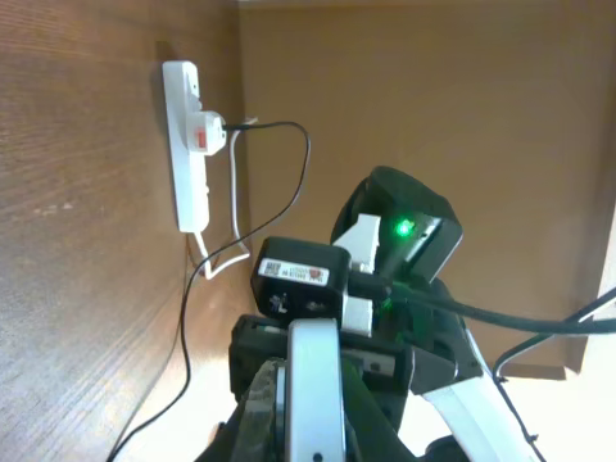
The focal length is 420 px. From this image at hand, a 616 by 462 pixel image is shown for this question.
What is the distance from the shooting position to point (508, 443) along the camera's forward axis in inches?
14.12

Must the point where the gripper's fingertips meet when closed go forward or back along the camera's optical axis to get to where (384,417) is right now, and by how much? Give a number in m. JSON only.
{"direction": "back", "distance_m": 0.029}

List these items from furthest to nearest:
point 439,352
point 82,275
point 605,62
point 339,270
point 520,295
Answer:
point 520,295
point 605,62
point 82,275
point 439,352
point 339,270

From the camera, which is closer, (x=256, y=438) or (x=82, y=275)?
(x=256, y=438)

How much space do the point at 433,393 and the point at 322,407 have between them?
290mm

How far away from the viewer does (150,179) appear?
442 millimetres

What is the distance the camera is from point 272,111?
871mm

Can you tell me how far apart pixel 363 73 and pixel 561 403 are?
2855 millimetres

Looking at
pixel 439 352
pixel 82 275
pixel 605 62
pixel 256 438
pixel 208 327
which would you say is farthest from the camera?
pixel 605 62

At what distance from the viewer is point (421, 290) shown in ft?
0.933

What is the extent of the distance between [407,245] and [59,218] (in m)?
0.244

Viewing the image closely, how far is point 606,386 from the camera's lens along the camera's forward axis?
8.697ft

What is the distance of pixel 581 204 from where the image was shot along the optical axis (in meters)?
0.878

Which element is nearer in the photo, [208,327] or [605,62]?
[208,327]

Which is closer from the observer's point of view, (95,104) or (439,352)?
(439,352)

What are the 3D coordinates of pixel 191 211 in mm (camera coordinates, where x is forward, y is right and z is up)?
(522, -145, 25)

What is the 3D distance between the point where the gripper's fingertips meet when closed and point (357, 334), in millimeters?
137

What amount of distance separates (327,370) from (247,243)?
82.7cm

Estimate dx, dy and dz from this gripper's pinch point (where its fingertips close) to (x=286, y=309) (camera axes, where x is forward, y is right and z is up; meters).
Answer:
(0.107, -0.010, -0.004)

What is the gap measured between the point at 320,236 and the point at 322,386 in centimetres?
86.3

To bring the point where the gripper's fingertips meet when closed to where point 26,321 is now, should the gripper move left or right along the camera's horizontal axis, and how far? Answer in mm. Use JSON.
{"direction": "left", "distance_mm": 181}

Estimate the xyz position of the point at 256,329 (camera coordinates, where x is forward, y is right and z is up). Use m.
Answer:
(0.225, -0.028, -0.053)

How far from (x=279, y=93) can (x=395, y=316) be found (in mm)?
675

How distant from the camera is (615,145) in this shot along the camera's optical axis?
0.837 meters

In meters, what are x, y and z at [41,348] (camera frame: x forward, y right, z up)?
(0.281, -0.180, -0.080)

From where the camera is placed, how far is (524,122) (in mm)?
838

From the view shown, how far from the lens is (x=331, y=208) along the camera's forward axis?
0.922m
